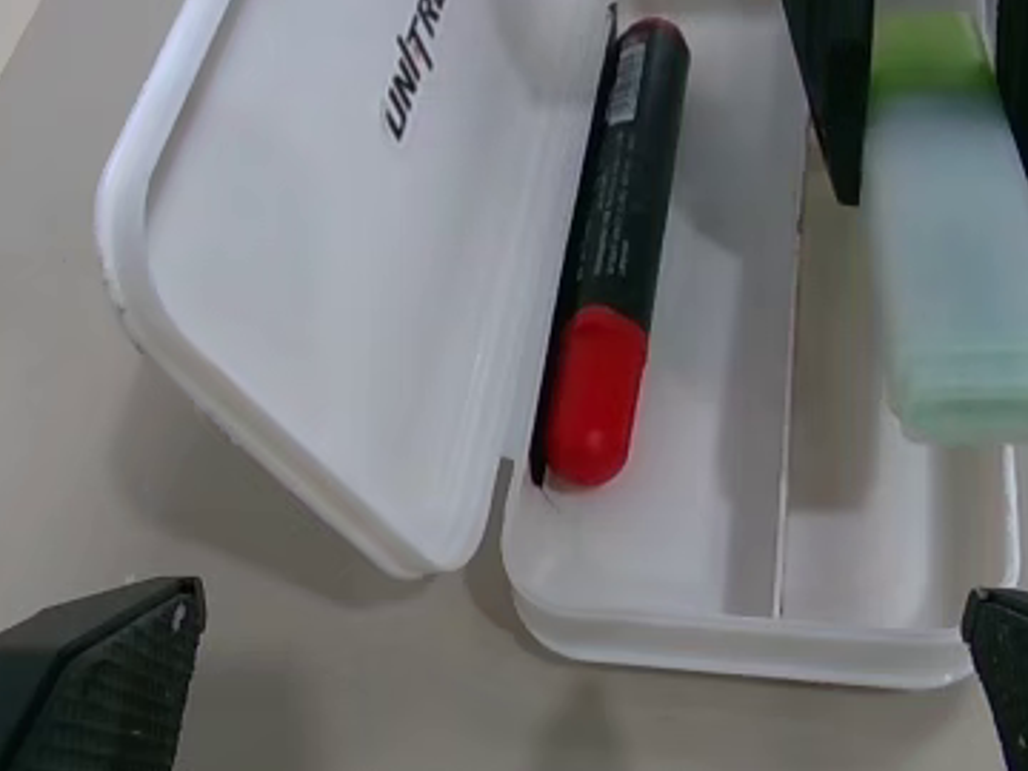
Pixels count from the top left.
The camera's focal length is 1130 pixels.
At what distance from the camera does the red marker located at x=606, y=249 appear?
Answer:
0.219m
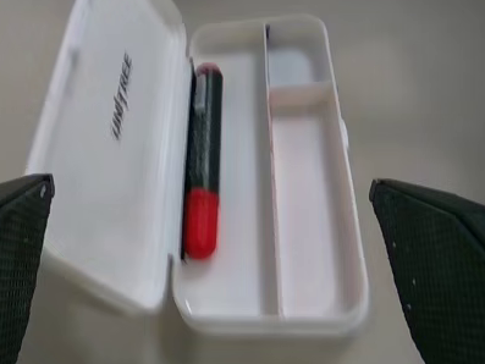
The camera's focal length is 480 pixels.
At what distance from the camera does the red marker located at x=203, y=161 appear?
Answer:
0.243m
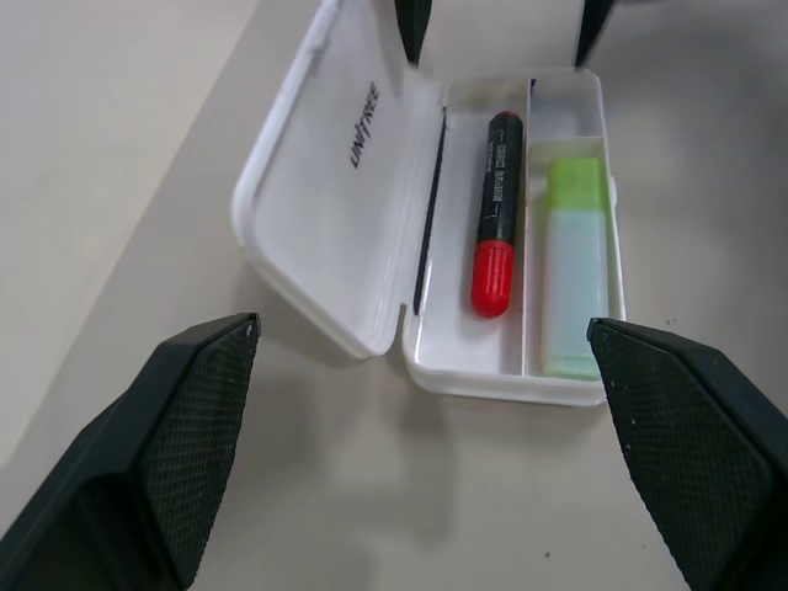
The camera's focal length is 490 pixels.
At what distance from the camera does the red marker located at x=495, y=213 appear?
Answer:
0.210m
